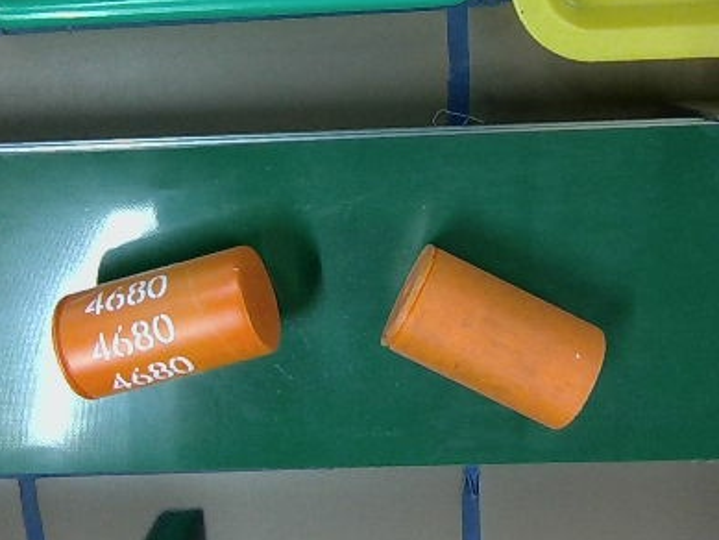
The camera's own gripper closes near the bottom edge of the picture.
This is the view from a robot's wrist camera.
Checking alignment with the orange plastic cylinder located at (472, 326): does the arm go left or right?
=> right
depth of the orange plastic cylinder located at (472, 326)
In centimeters, please. Number only.
=> 33.7
